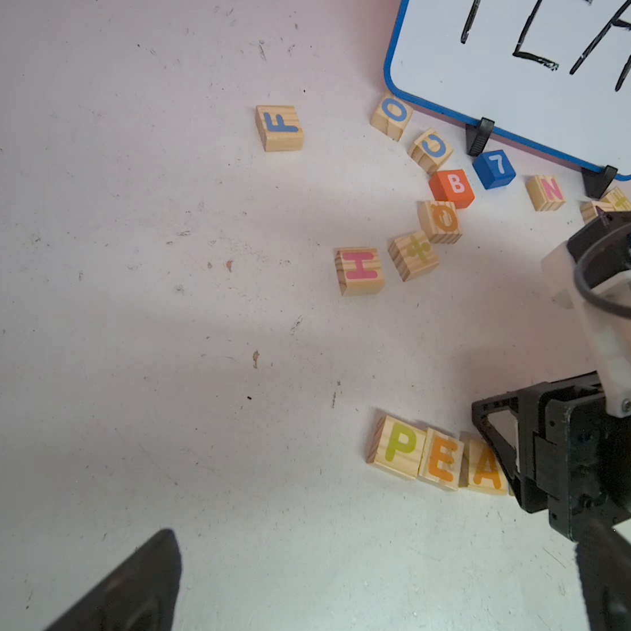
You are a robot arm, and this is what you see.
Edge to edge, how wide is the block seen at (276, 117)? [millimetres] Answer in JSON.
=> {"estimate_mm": 32}
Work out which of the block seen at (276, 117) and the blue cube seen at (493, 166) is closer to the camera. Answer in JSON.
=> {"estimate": "block"}
